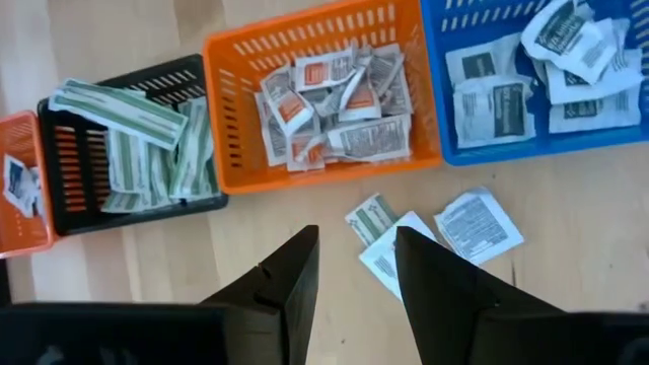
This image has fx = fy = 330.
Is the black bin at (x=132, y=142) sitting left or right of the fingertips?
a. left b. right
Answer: a. left
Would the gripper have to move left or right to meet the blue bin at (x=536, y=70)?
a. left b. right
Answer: b. right
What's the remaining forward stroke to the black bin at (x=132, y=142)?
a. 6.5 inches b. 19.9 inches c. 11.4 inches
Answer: a. 6.5 inches
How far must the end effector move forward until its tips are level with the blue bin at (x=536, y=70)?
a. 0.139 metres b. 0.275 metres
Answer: a. 0.139 metres
